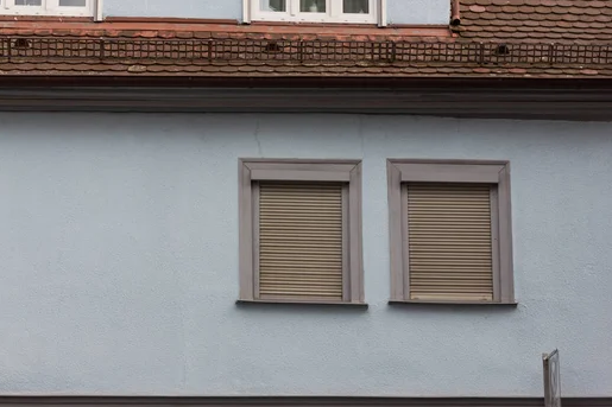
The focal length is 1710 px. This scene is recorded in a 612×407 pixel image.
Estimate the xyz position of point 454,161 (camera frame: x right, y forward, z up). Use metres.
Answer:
(1.56, 17.94, 0.44)

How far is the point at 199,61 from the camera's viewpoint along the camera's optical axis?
58.8ft

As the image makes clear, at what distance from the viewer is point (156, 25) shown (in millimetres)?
18418

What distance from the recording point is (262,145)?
17.9 metres

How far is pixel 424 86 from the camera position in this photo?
17.9 m

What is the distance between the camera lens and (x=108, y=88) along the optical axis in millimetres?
17769

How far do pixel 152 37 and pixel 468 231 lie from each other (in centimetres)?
395

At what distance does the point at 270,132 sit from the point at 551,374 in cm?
410

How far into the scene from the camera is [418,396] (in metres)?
17.1

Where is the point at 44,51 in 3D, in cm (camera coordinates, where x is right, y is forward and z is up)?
(-275, 1790, 160)

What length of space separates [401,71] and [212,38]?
2024mm

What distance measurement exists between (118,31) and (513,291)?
5035mm

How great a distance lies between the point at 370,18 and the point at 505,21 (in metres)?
1.48

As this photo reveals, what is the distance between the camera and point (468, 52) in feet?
59.6

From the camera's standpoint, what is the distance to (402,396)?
56.1ft

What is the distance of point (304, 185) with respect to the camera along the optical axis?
58.6 ft

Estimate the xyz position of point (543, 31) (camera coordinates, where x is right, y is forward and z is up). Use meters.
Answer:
(2.58, 18.54, 1.87)

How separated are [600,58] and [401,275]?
10.4 feet
